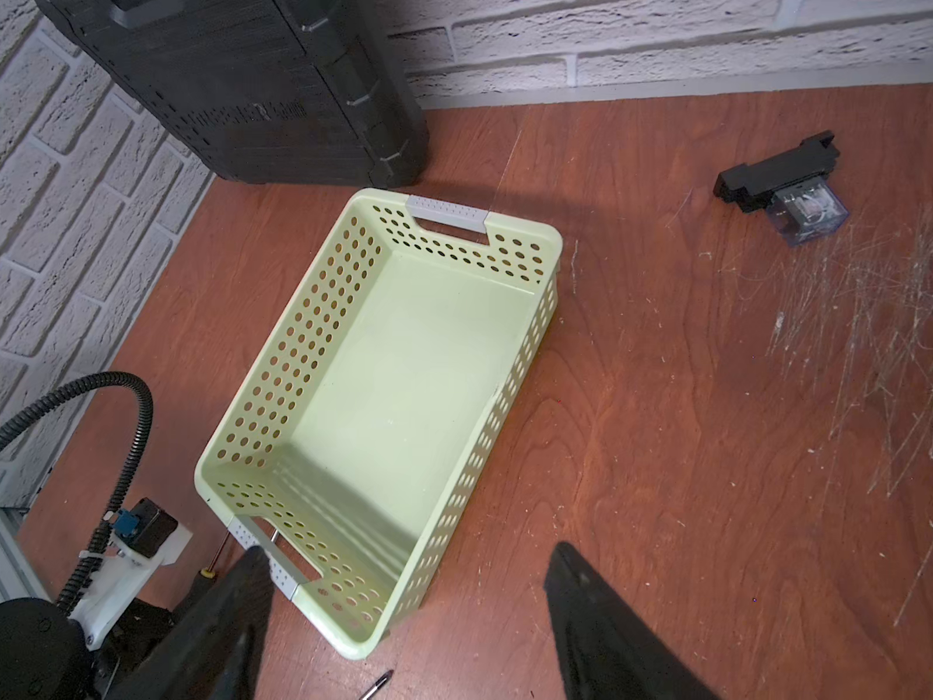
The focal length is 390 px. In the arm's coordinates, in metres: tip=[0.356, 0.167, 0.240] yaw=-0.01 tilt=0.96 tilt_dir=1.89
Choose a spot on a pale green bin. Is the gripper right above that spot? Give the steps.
Pale green bin: pixel (416, 374)
Where the gripper would land: (538, 539)
Gap right in the image ~ -0.095 m
Gap up in the image ~ 0.135 m
Image right, in the arm's axes = (cos(yaw), sin(yaw)) = (cos(-0.01), sin(-0.01)) = (1.000, -0.010)
Image up, in the arm's axes = (-sin(yaw), cos(yaw)) = (0.010, 1.000)
Move = gap right * image right + gap up * image up = -0.095 * (1.000, -0.010) + 0.135 * (0.010, 1.000) = (-0.094, 0.136) m
New position = tip + move = (0.356, 0.167) + (-0.094, 0.136) = (0.262, 0.303) m
Distance to move = sqrt((-0.094)**2 + 0.136**2) = 0.165 m
Lined up (within 0.02 m)? 0.165 >= 0.02, so no
